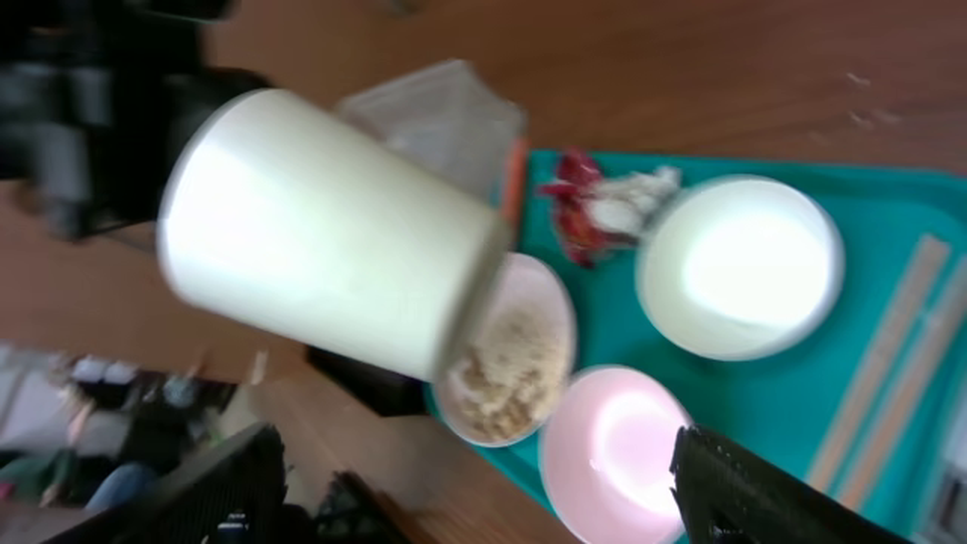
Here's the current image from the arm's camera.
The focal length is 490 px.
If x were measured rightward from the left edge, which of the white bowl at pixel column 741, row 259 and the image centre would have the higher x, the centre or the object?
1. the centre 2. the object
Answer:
2
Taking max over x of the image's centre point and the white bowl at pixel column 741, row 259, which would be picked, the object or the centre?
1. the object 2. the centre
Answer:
1
